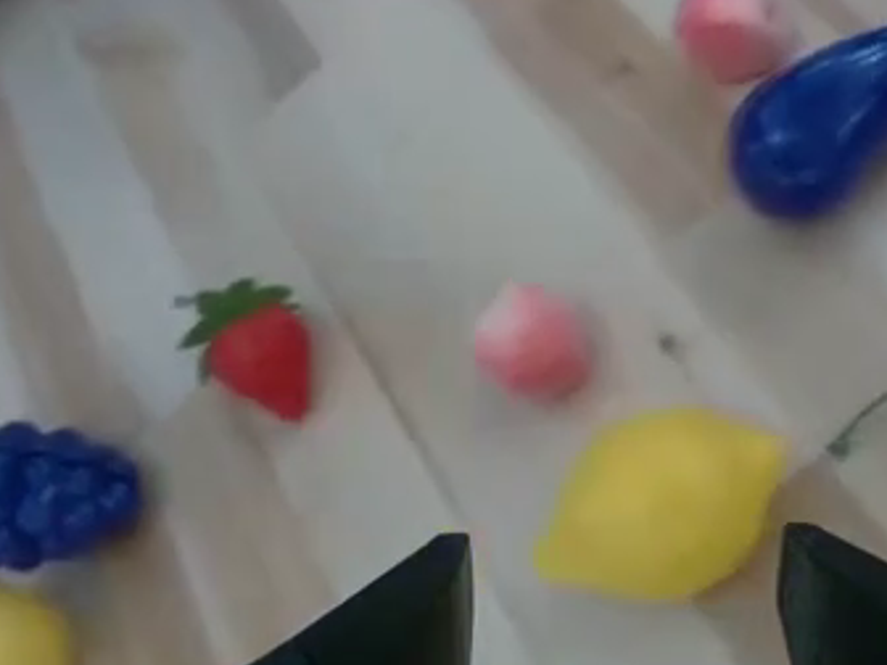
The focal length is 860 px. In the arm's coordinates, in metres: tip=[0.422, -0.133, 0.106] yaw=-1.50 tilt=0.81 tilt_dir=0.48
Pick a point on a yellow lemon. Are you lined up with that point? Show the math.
Yellow lemon: at (663, 500)
Spot straight below the gripper: (765, 652)
Offset right in the picture: about -0.012 m
Offset up in the picture: about 0.028 m
Picture right, in the arm's axes = (cos(yaw), sin(yaw)) = (cos(-1.50), sin(-1.50)) = (0.071, -0.997)
Picture up, in the arm's axes = (-sin(yaw), cos(yaw)) = (0.997, 0.071)
Move = offset right * picture right + offset up * picture up = -0.012 * (0.071, -0.997) + 0.028 * (0.997, 0.071) = (0.027, 0.014) m
New position = tip + move = (0.422, -0.133) + (0.027, 0.014) = (0.449, -0.119) m
Distance to move = sqrt(0.027^2 + 0.014^2) = 0.030 m
Lined up (within 0.02 m)? 0.030 >= 0.02, so no
